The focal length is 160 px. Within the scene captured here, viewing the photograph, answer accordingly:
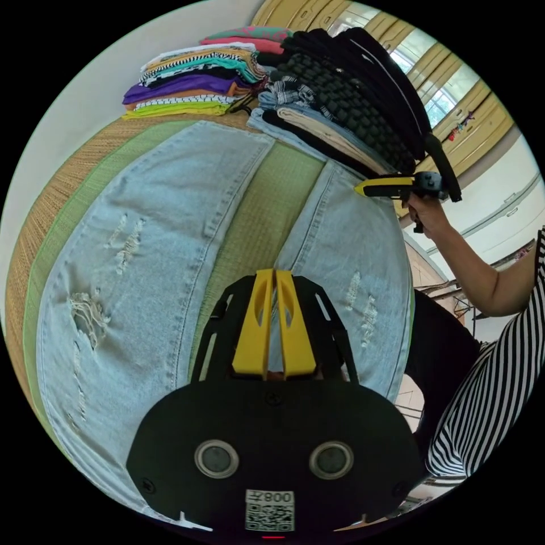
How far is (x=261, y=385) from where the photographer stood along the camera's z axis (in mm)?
52

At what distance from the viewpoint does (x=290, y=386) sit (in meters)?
0.052

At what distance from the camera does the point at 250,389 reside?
0.051 metres

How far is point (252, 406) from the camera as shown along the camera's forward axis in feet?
0.148

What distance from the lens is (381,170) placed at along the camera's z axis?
1.115 feet

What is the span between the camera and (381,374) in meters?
0.197

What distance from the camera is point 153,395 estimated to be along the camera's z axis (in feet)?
0.392

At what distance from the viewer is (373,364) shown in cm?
19.9

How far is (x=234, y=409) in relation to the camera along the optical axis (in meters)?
0.044
